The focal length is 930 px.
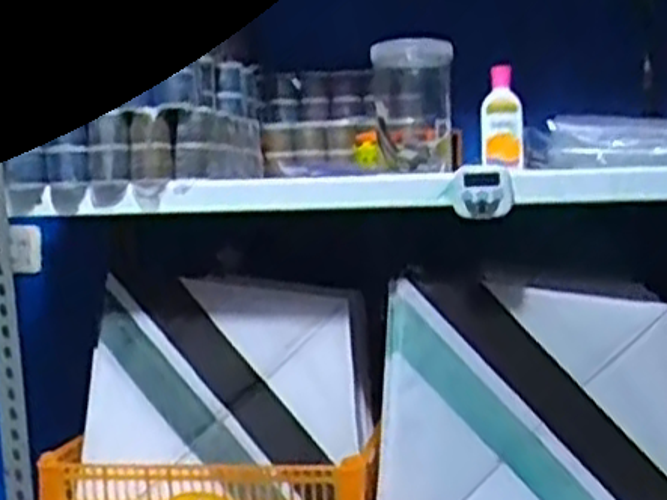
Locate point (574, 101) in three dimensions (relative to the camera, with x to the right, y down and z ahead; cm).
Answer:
(33.8, -20.8, 129.5)

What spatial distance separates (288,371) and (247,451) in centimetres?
11.1

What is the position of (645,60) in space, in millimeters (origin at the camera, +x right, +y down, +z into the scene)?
(403, -245, 1190)

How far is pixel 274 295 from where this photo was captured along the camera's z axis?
3.821 feet

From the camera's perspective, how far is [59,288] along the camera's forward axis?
4.455 ft

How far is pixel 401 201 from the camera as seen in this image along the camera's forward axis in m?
1.021

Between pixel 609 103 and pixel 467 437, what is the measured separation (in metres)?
0.501

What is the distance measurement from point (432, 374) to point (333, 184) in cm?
25.7

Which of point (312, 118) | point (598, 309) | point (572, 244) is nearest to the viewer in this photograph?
point (598, 309)

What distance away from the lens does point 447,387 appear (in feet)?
3.612

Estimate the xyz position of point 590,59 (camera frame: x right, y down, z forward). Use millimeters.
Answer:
(351, -259, 1254)

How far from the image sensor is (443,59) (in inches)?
42.49

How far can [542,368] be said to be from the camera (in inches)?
41.83

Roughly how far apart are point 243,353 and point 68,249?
34.6cm

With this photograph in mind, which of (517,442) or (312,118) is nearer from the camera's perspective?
(517,442)

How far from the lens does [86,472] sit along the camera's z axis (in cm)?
113.4

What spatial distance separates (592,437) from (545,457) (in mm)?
59

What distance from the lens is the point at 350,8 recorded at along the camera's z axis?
131.6cm

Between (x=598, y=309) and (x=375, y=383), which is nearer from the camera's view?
(x=598, y=309)

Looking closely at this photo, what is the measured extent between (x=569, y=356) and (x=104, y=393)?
0.587 m

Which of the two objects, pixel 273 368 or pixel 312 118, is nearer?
pixel 273 368

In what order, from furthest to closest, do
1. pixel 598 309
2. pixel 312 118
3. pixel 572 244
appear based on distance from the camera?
1. pixel 312 118
2. pixel 572 244
3. pixel 598 309

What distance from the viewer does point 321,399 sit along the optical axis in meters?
1.143
